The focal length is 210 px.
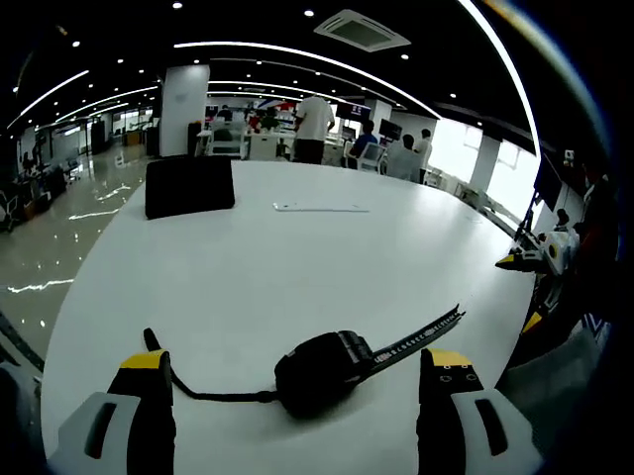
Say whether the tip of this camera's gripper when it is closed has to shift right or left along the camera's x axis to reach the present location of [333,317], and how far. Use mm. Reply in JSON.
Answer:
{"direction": "right", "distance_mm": 32}

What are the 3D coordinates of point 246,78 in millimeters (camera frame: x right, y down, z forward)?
(-1760, -4981, 4414)

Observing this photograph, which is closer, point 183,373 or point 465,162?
point 183,373

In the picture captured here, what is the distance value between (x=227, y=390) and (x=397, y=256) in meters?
0.408

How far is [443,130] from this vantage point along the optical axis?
4.191 m

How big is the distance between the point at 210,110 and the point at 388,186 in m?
5.966

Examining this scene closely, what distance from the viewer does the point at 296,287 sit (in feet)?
1.020

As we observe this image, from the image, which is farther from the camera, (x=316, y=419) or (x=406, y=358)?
(x=406, y=358)

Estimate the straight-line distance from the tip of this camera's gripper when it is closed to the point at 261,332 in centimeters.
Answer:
14.1

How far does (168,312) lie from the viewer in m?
0.225

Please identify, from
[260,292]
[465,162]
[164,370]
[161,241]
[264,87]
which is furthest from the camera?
[264,87]

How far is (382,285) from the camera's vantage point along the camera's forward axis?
0.346 metres

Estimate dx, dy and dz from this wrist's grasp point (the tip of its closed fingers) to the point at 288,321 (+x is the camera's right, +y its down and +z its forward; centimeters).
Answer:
(-2.7, 3.2, 14.2)

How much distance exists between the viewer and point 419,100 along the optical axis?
3.813 meters

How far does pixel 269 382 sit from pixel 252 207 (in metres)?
0.412

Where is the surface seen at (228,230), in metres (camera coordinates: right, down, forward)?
(-0.158, -0.041, 0.403)

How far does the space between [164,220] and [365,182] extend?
835mm

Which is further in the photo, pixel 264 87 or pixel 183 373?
pixel 264 87

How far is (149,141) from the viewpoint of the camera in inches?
141.45

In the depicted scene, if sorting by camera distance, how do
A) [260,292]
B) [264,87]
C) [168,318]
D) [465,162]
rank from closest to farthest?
1. [168,318]
2. [260,292]
3. [465,162]
4. [264,87]

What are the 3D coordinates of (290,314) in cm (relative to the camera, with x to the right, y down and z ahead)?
(-2.1, 8.4, 26.8)

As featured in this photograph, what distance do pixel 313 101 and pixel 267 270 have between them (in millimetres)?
2801

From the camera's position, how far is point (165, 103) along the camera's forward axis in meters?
3.047

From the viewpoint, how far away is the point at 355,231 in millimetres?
493

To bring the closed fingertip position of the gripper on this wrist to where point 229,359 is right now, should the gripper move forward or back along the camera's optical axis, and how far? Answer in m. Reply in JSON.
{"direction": "forward", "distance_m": 0.082}

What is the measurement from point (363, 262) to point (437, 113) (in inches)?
246.32

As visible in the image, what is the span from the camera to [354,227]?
511mm
